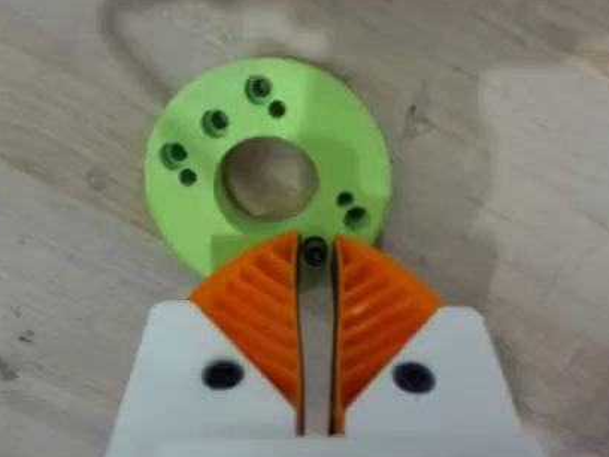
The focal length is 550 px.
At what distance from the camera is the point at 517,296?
232 millimetres

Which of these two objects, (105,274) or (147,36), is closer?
(147,36)

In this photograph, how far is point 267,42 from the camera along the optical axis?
0.20 meters

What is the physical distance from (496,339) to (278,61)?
151mm

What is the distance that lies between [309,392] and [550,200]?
124mm

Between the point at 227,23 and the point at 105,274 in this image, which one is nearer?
the point at 227,23

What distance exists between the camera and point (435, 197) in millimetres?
218

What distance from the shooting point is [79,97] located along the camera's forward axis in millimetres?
207

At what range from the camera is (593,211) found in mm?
218

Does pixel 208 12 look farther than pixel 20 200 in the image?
No

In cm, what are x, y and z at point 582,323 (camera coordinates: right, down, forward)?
(12.0, 4.1, 23.6)

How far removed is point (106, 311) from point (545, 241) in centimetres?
18.8

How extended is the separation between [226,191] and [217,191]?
0.01 metres

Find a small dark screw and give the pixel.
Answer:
[314,250]

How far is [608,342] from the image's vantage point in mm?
239

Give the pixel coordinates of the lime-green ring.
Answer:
(267, 166)

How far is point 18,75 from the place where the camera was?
204 millimetres

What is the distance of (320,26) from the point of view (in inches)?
7.73

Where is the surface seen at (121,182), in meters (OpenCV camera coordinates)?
(-0.073, -0.018, 0.218)
